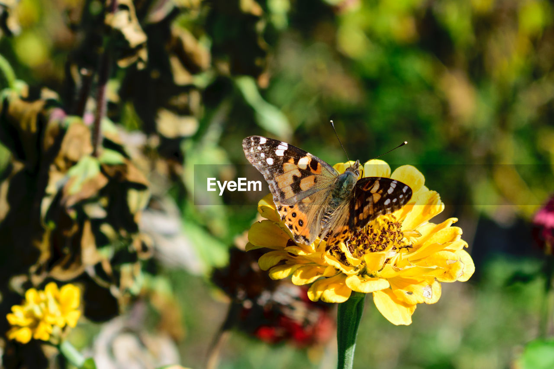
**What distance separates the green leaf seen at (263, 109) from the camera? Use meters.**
Around 0.304 meters.

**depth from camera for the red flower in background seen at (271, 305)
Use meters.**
Around 0.259 meters.

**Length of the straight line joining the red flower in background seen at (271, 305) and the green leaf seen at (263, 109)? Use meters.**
Around 0.087 meters.

